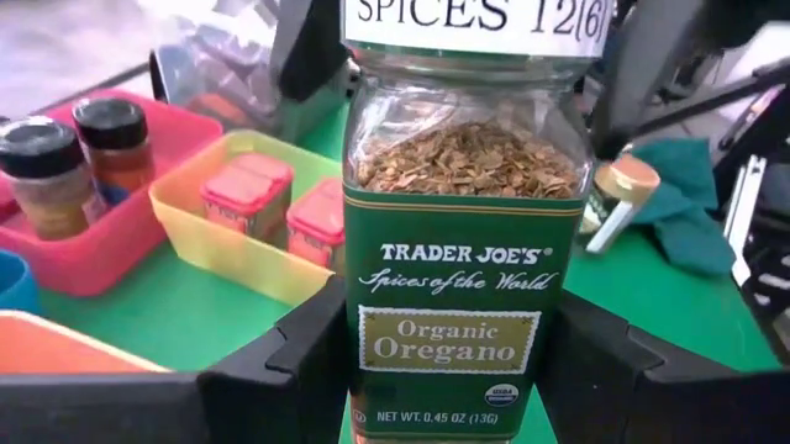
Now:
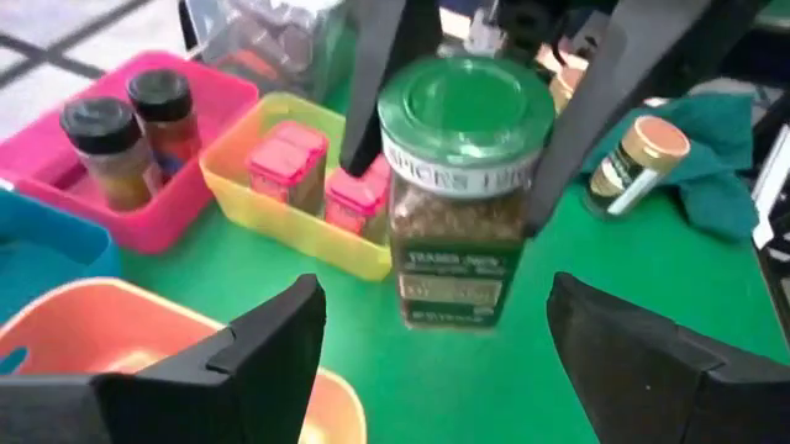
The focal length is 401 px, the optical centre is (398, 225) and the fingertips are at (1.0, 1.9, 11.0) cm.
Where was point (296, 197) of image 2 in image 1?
[256, 229]
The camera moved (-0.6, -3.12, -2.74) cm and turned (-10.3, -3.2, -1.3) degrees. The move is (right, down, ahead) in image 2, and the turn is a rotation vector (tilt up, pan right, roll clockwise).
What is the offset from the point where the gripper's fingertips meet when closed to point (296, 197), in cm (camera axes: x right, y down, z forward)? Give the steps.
Match in image 1: (256, 229)
Lens distortion: small
With the camera's turn undone = (256, 229) rotated by (10.3, 3.2, 1.3) degrees = (280, 154)
Disparity in y = 154 − 197 = -43 px
Pixels from centre = 154 − 225 = -71 px
Depth = (focal length × move down − pixels from centre × move ahead) ÷ disparity = (401 × (-3.12) − (-71) × (-2.74)) ÷ (-43) = (-1251.12 − 194.54) ÷ (-43) = -1445.66 ÷ (-43) = 33.6 cm
Right of the camera = (x − centre x) × depth ÷ focal length = (296 − 398) × 33.6 ÷ 401 = -8.5 cm
Down from the camera = (y − centre y) × depth ÷ focal length = (197 − 225) × 33.6 ÷ 401 = -2.3 cm
Offset = (right, down, depth) − fingertips = (-8.5, -2.3, 33.6) − (1.0, 1.9, 11.0) = (-9.5, -4.2, 22.6) cm
Would closing now pinch that exact spot? no
